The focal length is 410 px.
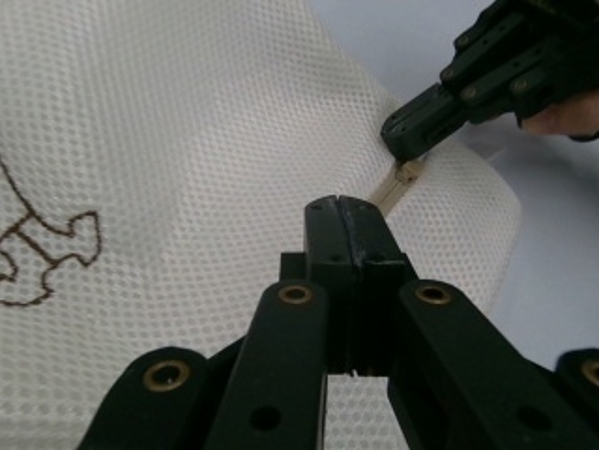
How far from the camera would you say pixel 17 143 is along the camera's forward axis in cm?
15.9

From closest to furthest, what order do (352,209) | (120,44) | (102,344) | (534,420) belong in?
(534,420) → (352,209) → (102,344) → (120,44)

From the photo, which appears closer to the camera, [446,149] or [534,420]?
[534,420]

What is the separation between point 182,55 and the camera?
7.88 inches

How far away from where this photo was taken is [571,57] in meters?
0.182

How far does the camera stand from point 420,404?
75 millimetres

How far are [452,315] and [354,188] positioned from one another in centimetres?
14.8

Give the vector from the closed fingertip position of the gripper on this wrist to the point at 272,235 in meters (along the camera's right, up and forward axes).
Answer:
(-0.022, -0.003, 0.076)

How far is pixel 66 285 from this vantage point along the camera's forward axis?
0.495 ft

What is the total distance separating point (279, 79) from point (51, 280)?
0.149 meters

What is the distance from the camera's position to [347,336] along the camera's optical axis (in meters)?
0.085

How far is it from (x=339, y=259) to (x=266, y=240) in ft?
0.344

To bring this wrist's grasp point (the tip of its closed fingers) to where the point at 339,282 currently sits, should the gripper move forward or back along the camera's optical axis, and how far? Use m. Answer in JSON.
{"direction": "back", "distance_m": 0.030}

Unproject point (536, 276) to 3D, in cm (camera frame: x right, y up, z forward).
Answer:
(14.0, -3.0, 23.9)

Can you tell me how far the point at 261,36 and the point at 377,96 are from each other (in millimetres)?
74

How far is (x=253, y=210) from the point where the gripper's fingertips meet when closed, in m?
0.085

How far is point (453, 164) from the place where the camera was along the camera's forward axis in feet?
0.793

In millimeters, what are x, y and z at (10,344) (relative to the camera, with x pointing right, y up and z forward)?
(-96, -39, 133)

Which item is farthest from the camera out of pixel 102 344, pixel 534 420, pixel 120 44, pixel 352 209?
pixel 120 44

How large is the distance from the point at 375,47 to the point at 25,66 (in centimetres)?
20.5

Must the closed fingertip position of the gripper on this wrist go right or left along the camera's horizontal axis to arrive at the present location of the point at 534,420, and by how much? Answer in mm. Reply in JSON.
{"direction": "right", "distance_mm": 20}

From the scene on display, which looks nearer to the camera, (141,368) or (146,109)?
(141,368)

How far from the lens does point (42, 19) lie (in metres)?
0.175

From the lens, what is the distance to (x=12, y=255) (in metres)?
0.149

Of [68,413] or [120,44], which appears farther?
[120,44]

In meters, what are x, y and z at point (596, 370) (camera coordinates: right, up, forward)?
(0.044, -0.021, 0.060)

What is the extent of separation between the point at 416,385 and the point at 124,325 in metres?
0.116
